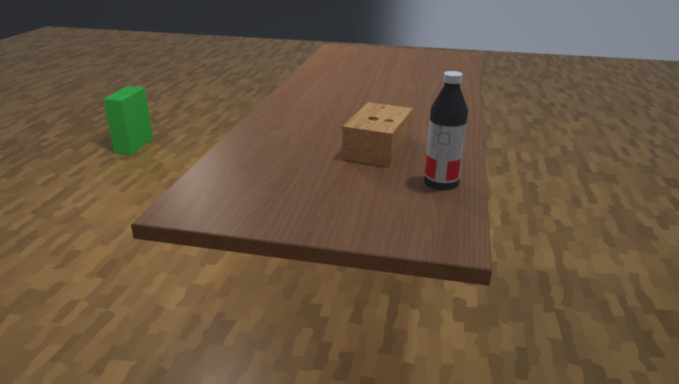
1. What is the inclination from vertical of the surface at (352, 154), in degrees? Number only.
0
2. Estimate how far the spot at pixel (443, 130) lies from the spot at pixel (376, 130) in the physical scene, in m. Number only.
0.156
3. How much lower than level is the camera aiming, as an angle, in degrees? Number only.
28
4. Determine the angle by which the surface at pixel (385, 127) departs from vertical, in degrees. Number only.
90
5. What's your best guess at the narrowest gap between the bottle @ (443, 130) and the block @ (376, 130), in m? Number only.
0.077
